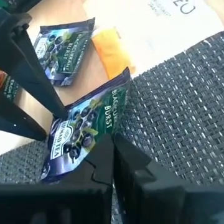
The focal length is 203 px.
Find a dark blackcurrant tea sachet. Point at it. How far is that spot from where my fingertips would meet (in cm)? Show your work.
Where the fingertips would meet: at (114, 146), depth ~ 10.9 cm
Dark blackcurrant tea sachet: at (82, 127), depth ~ 14.0 cm
Forward = object depth - fingertip depth = 14.0 - 10.9 = 3.1 cm
Right of the fingertips ~ -1.9 cm
Down from the fingertips ~ -0.8 cm
Total distance = sqrt(forward**2 + right**2 + down**2) = sqrt(3.1**2 + (-1.9)**2 + (-0.8)**2) = 3.7 cm
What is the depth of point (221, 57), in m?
0.12
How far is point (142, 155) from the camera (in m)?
0.08
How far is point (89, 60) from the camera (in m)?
0.17
